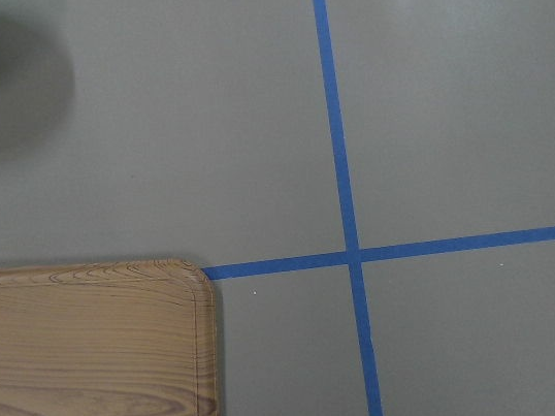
- Quick one: depth of point [41, 289]? Report lengths in cm. Format: JSON
- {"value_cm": 34.6}
- How far into the scene is point [225, 184], counting from the camera? Report lengths in cm. Format: JSON
- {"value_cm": 37.6}
- What depth would a depth sensor at the camera report for point [418, 259]? Report lengths in cm. Format: JSON
- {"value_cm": 37.4}
- Estimate the distance from the camera to point [162, 325]. Report lengths in cm. Format: JSON
- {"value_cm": 34.6}
- Distance between point [135, 82] and point [162, 325] please
Report lengths in cm. Format: JSON
- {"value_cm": 19.3}
- What's the distance from my viewpoint to point [243, 112]? Report lengths in cm. Format: JSON
- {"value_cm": 38.4}
- How much distance separates the camera from point [305, 11]? Report lengths in cm. Format: JSON
- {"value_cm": 39.7}
